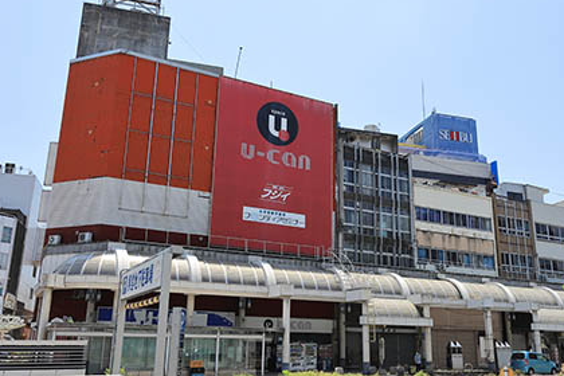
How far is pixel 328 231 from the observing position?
4652 centimetres

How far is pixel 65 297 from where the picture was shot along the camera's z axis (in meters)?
37.4

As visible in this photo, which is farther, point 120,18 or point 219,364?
point 120,18

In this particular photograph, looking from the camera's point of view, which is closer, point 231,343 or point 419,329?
point 231,343

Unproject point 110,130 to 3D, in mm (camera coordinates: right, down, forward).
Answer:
(-12514, -4187, 41208)

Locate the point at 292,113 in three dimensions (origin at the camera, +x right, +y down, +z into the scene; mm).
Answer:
(905, -6520, 48135)

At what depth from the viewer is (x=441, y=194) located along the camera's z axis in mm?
54282

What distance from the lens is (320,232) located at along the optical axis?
4609cm

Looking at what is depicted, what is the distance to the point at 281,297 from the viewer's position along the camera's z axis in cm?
3561

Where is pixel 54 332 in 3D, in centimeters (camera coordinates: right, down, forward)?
(-1130, 719, 2822)

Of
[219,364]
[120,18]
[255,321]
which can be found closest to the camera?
[219,364]

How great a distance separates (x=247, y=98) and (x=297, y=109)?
4766 mm

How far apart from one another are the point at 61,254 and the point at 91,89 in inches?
507

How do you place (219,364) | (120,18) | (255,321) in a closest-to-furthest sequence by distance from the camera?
(219,364), (255,321), (120,18)

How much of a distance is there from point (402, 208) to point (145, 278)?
4024 cm

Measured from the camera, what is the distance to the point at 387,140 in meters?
55.1

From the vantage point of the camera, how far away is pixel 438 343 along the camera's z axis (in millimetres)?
43287

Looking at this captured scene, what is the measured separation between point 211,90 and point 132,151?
336 inches

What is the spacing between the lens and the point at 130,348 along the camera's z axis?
90.4 ft

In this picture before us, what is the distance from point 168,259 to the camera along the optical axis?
518 inches

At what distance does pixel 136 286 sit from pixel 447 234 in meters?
43.6

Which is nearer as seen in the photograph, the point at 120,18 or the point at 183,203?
the point at 183,203

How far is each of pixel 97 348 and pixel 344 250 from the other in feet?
81.1
